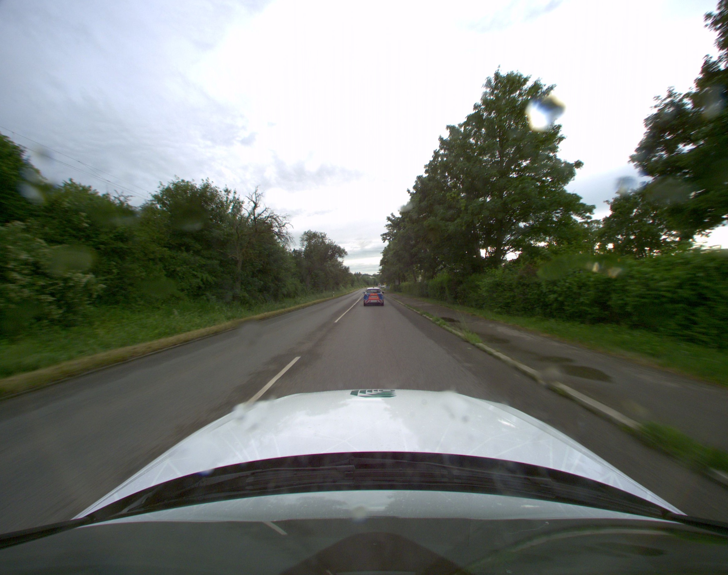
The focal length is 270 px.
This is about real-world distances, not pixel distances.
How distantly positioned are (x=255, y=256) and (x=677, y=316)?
2273 centimetres

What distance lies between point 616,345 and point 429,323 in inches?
239

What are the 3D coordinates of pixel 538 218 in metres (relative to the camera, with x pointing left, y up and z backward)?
(-11.20, 4.38, -18.02)

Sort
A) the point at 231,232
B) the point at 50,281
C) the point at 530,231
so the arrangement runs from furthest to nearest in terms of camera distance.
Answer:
the point at 231,232 > the point at 530,231 > the point at 50,281

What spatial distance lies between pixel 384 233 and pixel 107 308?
121 feet

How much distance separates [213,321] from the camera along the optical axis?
13568 millimetres

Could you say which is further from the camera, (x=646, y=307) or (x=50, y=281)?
(x=50, y=281)

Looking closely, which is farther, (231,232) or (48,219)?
(231,232)

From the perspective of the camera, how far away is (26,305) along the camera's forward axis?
8.29 meters

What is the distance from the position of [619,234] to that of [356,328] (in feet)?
102

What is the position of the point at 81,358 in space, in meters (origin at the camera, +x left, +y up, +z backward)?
(7.00, -1.74, -6.62)

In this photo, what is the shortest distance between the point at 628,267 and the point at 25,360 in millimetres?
14321

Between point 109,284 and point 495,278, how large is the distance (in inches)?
696

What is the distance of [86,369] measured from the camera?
567 cm

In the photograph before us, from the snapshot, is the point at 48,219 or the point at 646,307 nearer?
the point at 646,307

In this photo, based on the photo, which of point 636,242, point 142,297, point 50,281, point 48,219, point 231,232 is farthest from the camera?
point 636,242

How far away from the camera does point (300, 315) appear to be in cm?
1637

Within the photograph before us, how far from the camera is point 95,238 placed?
11757 millimetres

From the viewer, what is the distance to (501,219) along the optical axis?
16.7m

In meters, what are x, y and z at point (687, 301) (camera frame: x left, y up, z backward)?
(-6.51, -0.32, -5.57)

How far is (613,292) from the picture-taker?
23.9 feet

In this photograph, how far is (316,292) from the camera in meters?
46.1

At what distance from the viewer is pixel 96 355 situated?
6.78 m
